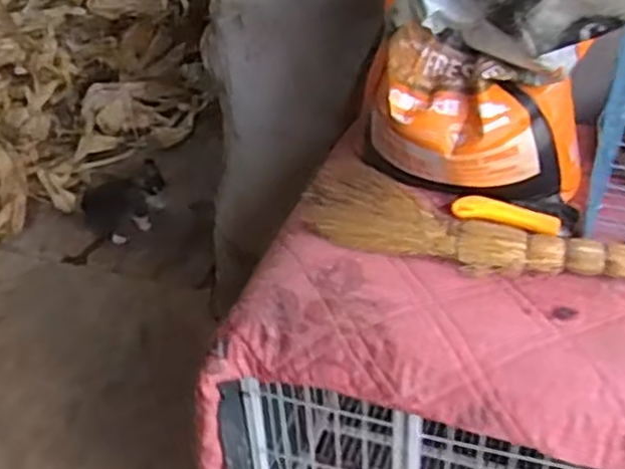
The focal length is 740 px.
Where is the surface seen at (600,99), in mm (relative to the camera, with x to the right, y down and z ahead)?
(475, -222, 1173)

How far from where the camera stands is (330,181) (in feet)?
3.380

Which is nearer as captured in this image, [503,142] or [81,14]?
[503,142]

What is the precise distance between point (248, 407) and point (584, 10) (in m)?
0.685

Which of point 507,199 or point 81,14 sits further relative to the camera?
point 81,14

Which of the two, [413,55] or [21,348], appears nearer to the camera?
[413,55]

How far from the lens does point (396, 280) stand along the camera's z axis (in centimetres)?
90.9

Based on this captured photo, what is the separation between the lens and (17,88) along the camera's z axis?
2.240 meters

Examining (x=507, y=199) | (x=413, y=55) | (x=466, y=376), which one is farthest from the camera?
(x=507, y=199)

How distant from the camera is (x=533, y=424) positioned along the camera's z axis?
807mm

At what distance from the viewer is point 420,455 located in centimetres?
98.4

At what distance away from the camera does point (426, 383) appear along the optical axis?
843mm

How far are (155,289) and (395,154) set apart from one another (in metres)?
1.072

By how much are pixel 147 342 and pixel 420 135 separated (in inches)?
42.97

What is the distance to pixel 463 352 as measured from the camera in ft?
2.712

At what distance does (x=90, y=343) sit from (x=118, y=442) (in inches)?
10.96

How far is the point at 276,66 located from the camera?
142.8 centimetres

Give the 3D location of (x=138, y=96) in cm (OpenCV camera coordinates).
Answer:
(-54.0, -43.5, 239.0)

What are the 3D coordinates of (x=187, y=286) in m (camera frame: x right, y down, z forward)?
(-0.303, 0.126, 1.904)

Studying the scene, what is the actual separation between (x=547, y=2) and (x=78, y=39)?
1.974m

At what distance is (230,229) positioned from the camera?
1.735 metres

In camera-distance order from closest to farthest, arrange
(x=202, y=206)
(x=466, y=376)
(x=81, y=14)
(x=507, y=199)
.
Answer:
(x=466, y=376) < (x=507, y=199) < (x=202, y=206) < (x=81, y=14)

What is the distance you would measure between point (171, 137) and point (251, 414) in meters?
1.465
